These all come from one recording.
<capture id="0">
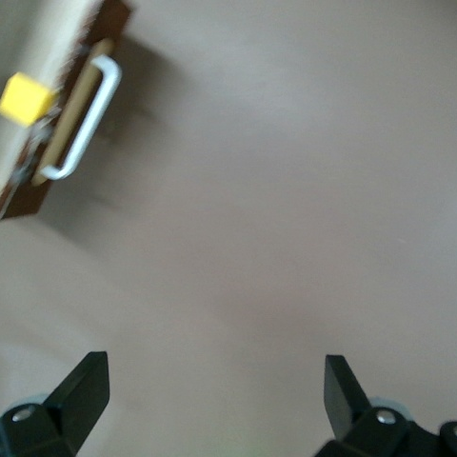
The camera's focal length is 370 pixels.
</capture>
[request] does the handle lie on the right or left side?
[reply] left
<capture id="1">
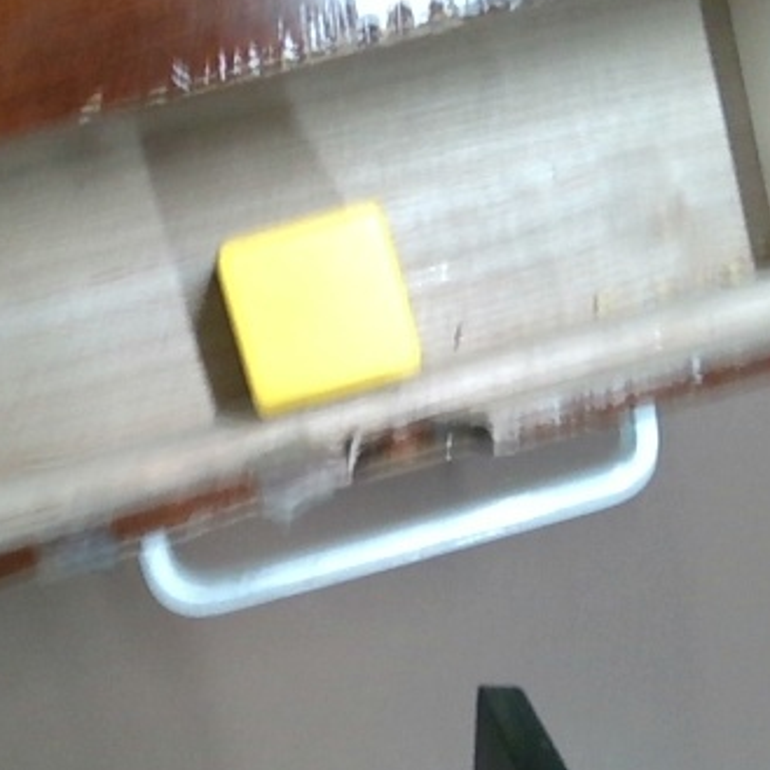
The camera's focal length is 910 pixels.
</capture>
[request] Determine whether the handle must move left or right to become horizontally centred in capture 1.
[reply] left
